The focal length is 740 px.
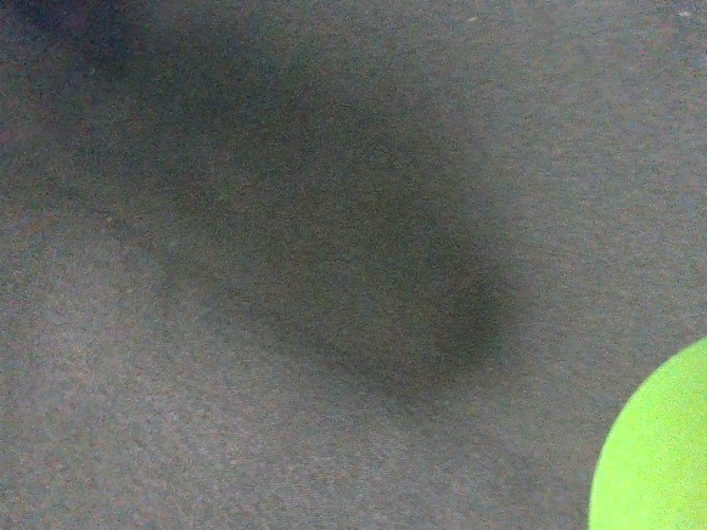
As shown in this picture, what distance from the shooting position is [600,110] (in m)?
0.20

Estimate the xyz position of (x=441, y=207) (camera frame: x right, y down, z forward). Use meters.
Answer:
(0.023, -0.015, 0.196)

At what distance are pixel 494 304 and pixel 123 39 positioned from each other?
0.12m

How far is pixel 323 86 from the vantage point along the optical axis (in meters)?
0.20

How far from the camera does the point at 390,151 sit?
197 mm

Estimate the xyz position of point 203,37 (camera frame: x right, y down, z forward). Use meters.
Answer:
(-0.040, -0.060, 0.198)

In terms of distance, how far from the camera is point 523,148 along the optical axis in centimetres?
19.6

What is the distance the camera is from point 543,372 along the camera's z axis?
0.642 feet

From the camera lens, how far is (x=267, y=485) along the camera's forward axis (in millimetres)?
198

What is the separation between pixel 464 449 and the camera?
0.20m

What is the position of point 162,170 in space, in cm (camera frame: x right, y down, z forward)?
(-5.1, -2.5, 19.8)

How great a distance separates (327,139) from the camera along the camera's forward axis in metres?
0.20

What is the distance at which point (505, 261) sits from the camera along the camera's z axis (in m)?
0.20

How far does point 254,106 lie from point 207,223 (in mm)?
34

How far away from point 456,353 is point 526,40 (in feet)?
0.28

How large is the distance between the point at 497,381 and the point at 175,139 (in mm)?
107

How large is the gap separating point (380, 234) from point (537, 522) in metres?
0.09
